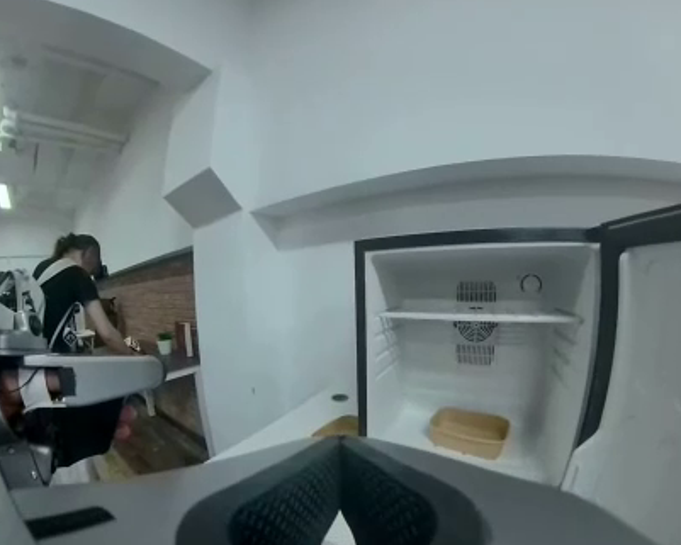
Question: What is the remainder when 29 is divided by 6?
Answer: The remainder is 5.

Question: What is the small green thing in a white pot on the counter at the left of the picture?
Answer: It looks like a small potted plant.

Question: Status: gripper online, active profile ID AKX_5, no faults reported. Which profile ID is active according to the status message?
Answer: The active profile ID is AKX_5.

Question: From where the camera stands, is the surface at (208,427) or the white shelf at pixel (476,316) closer?
Answer: The white shelf at pixel (476,316)

Question: Estimate how far from the lens the surface at (422,219) is. No need to be exact.
Answer: 82 centimeters

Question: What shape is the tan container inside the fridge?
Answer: Roughly rectangular with rounded corners

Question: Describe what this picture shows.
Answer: A robot gripper faces an open, mostly empty small fridge with a tan container inside, while a person in dark clothes works at a counter on the left.

